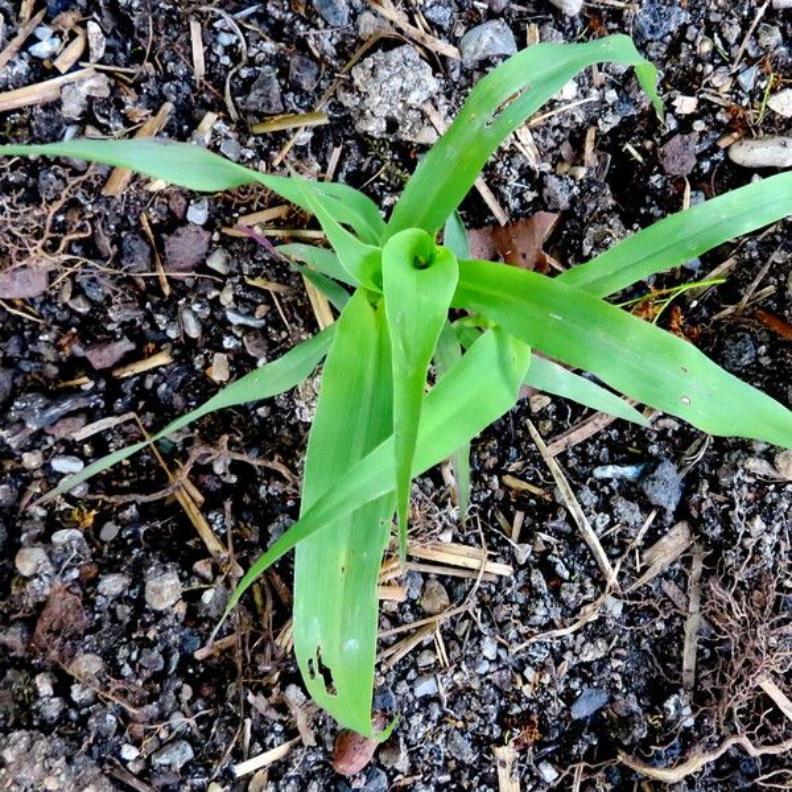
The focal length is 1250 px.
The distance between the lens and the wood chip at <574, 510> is 47 centimetres.
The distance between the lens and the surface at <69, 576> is 45 centimetres.
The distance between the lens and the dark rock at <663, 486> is 47 centimetres.
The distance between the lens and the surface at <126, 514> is 46 centimetres.
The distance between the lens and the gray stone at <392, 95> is 46 centimetres.
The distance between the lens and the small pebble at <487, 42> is 46 centimetres.
